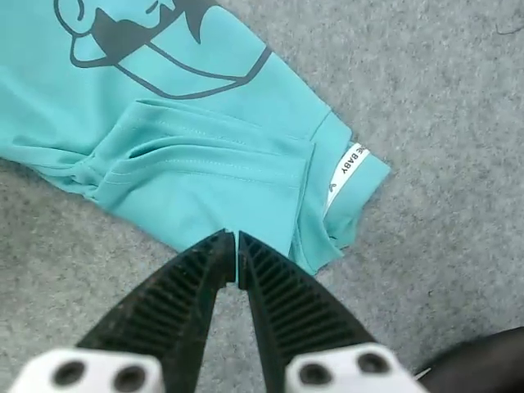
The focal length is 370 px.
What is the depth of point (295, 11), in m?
0.22
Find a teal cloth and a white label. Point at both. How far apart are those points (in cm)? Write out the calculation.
Teal cloth: at (151, 108), depth ≈ 21.8 cm
White label: at (357, 153), depth ≈ 23.0 cm
Difference in the image plane ≈ 12.6 cm
Depth difference = 23.0 − 21.8 = 1.2 cm
Total distance = √(difference in the image plane² + depth difference²) = √(12.6² + 1.2²) = 12.7 cm
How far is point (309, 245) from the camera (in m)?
0.23
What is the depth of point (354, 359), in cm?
7.7
